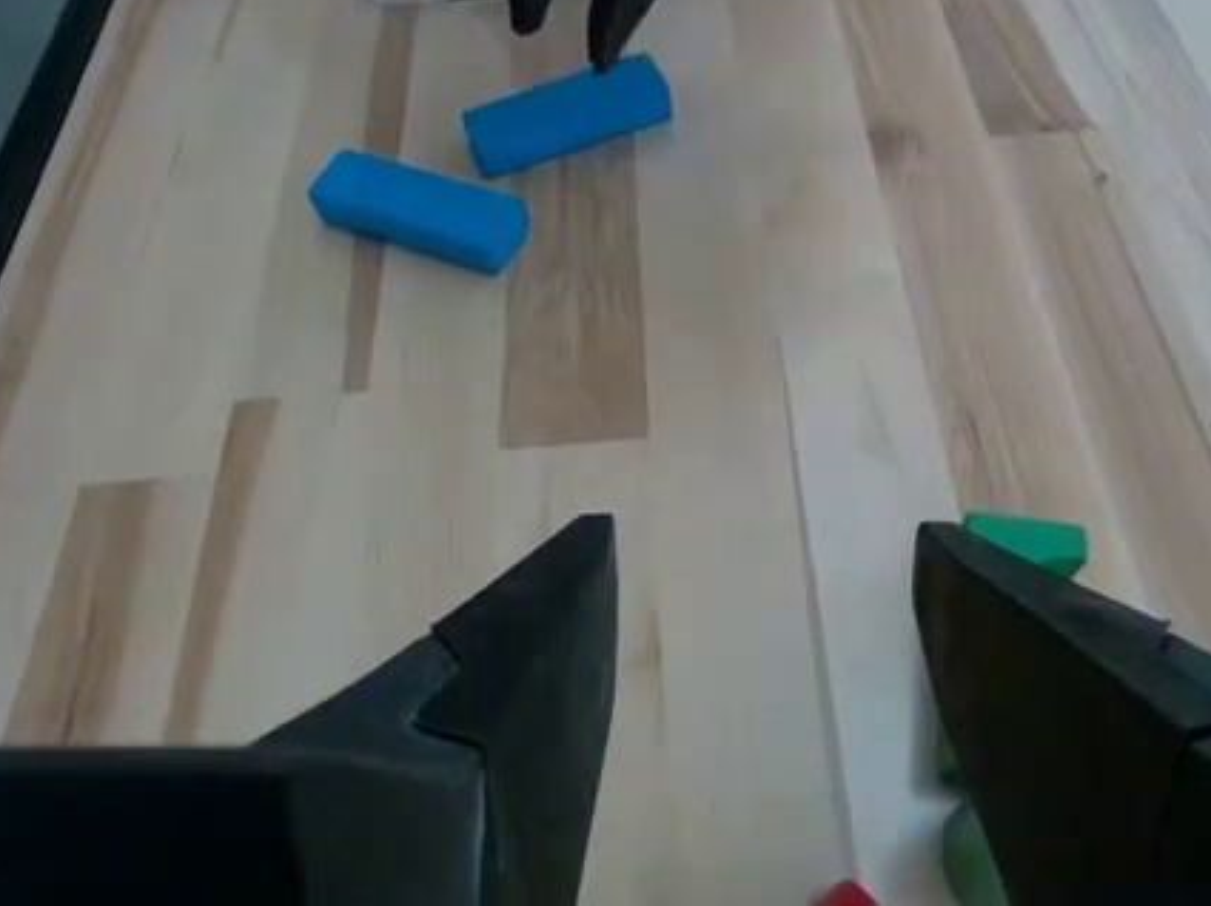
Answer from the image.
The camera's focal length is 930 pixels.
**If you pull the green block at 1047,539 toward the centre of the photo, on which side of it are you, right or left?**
left

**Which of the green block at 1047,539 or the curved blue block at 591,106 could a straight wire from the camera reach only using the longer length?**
the curved blue block

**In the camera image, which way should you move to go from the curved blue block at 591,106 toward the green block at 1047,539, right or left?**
right

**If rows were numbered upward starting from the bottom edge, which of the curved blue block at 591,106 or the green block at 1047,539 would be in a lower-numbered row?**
the green block

